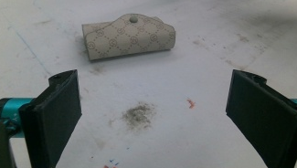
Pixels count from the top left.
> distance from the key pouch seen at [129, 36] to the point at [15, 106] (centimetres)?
16.7
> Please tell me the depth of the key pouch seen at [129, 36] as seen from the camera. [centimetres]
22.7
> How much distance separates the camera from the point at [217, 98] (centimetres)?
20.9
